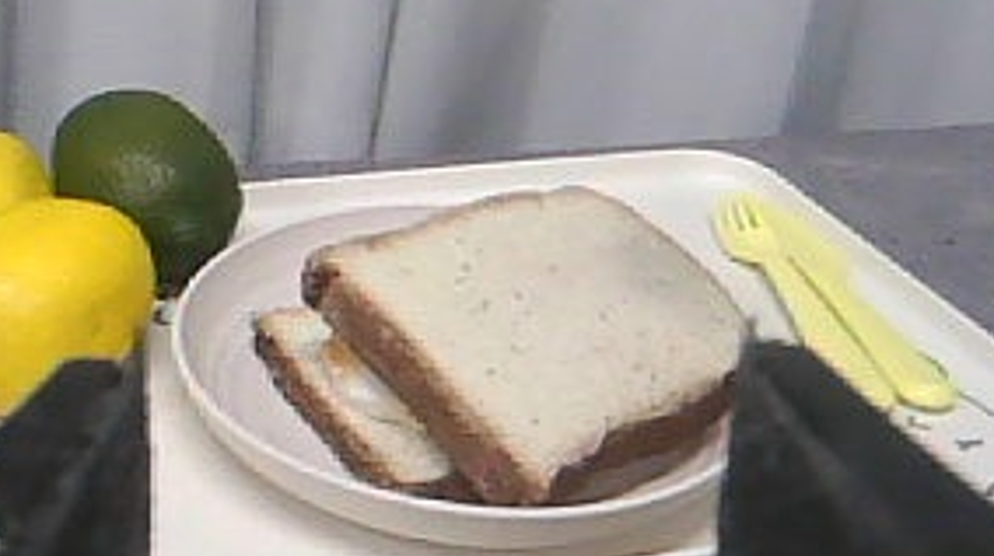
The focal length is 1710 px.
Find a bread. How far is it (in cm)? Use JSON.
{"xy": [540, 326], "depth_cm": 54.5}
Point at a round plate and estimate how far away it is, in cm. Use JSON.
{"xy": [253, 278], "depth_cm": 61.8}
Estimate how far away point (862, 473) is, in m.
0.096
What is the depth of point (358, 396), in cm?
54.1
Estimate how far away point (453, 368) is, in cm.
51.5
